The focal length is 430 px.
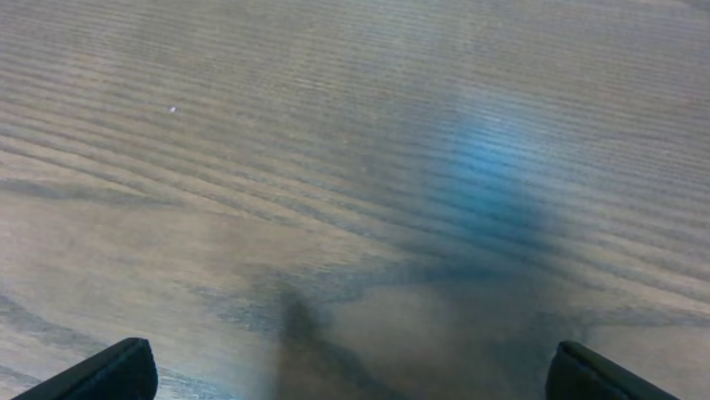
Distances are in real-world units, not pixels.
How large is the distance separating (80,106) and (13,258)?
0.081 m

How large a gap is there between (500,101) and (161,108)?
172 mm

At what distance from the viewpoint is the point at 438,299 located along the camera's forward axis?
175 mm

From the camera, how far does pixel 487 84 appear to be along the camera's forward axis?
0.733 ft

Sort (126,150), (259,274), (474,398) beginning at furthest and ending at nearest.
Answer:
(126,150) → (259,274) → (474,398)

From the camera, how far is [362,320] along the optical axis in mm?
171

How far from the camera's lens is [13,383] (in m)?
0.160

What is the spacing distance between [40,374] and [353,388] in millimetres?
122

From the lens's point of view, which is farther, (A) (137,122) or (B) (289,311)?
(A) (137,122)

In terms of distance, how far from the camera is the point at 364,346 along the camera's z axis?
0.167 meters

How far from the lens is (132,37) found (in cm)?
23.8

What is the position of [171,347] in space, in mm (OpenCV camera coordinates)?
(-72, 58, 167)

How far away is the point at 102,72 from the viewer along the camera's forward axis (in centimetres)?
22.7

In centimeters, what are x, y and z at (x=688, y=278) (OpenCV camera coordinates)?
(13.8, 3.3, 17.9)

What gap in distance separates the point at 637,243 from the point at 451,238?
8.0 cm

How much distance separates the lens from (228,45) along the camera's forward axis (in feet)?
0.771

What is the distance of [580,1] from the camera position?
0.251 metres

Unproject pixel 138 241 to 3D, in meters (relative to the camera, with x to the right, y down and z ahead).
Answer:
(-0.095, 0.018, 0.186)

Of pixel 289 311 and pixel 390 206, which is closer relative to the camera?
pixel 289 311

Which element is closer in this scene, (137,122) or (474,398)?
(474,398)

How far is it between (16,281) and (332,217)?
0.450ft

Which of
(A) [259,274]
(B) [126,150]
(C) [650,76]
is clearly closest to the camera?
(A) [259,274]

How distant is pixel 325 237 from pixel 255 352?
5.5 centimetres
